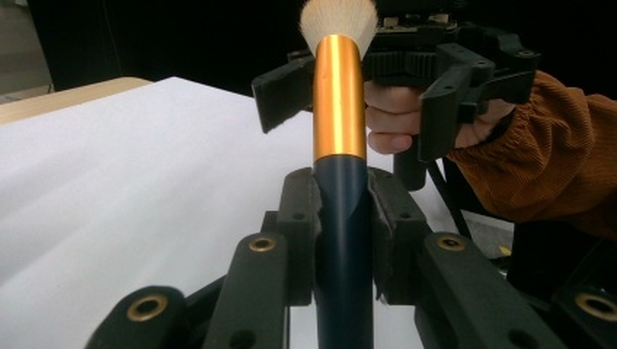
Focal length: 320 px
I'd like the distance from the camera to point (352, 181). Point (352, 181) sits about 8.2 cm away.
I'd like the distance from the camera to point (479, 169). Point (479, 169) sits about 27.8 cm away.
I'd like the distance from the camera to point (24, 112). Point (24, 112) sits about 40.5 cm away.
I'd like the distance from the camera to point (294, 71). Point (294, 71) sits about 15.9 cm away.
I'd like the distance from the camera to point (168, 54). Point (168, 54) sits about 114.7 cm away.
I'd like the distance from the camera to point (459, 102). Point (459, 102) sits about 10.8 cm away.
